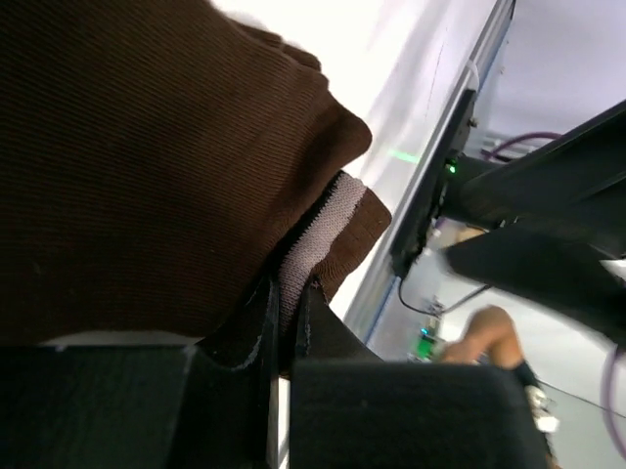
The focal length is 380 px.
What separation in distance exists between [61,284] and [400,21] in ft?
0.62

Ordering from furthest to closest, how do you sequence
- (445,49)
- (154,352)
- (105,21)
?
(445,49) → (105,21) → (154,352)

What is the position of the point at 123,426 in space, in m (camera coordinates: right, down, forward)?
(-0.015, 0.015, 0.030)

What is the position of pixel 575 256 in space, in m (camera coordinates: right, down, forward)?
(0.132, 0.010, 0.189)

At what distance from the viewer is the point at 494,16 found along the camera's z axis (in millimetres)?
402

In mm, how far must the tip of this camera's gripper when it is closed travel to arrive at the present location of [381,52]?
119

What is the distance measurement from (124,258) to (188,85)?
0.04m

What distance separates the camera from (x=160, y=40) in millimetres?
79

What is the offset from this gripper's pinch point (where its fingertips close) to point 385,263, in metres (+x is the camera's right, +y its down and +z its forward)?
(0.068, 0.004, 0.170)

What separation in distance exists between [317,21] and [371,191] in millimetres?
63

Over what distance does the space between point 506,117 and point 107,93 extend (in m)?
0.69

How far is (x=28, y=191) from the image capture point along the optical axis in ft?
0.22

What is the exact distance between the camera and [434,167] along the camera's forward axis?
0.34 meters

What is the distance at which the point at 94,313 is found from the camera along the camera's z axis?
88 mm

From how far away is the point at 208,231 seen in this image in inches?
4.22

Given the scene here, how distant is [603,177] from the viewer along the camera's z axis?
0.14 metres

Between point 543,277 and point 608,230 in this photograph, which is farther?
point 543,277

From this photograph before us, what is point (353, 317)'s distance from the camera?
292mm

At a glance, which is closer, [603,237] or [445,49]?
[603,237]

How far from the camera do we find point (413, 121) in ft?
0.87

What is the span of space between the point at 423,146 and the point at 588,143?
0.561 feet

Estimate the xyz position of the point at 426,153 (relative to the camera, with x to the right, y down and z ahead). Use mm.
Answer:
(100, -72, 333)

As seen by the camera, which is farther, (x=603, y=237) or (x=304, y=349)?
(x=603, y=237)

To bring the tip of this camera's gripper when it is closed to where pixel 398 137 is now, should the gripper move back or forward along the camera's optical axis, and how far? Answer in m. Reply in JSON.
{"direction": "forward", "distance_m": 0.099}

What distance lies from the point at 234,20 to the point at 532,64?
0.58 meters

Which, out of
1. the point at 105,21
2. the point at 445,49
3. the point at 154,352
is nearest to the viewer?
the point at 154,352

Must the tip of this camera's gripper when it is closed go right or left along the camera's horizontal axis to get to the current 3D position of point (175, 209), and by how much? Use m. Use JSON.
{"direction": "left", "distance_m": 0.028}
